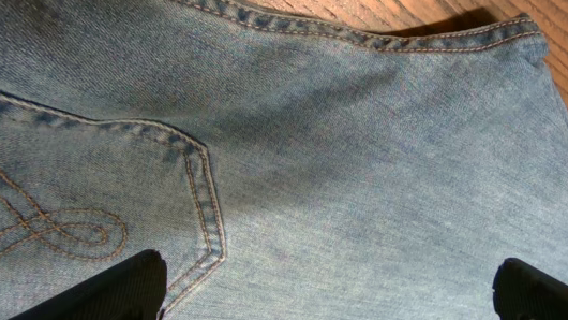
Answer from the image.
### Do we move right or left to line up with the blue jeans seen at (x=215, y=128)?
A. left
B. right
A. left

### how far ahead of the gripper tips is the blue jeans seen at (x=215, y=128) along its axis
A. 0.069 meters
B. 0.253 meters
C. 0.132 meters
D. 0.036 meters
A. 0.069 meters

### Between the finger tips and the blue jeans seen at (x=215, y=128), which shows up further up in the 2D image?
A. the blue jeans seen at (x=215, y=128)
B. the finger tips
A. the blue jeans seen at (x=215, y=128)

